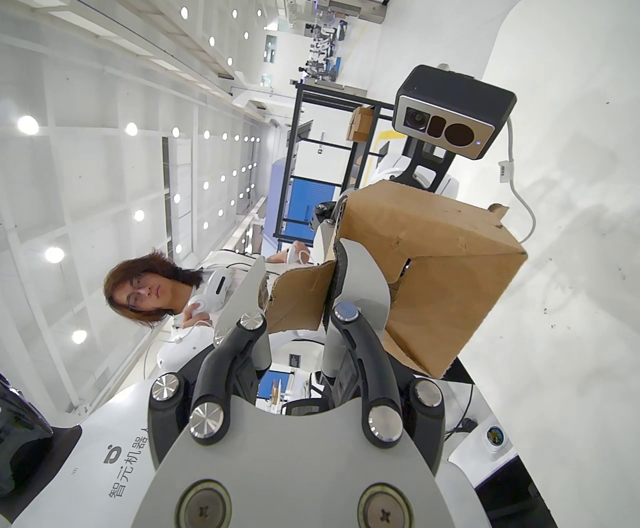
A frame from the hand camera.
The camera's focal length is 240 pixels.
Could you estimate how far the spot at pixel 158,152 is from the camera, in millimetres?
~3877 millimetres.
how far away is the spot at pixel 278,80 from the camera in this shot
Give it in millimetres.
~5050 millimetres.
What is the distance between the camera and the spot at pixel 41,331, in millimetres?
~2697 millimetres.
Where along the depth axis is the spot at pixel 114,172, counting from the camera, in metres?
~3.252 metres.
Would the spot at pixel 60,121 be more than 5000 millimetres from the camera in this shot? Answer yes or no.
No.
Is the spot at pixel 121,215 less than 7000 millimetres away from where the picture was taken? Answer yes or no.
Yes.
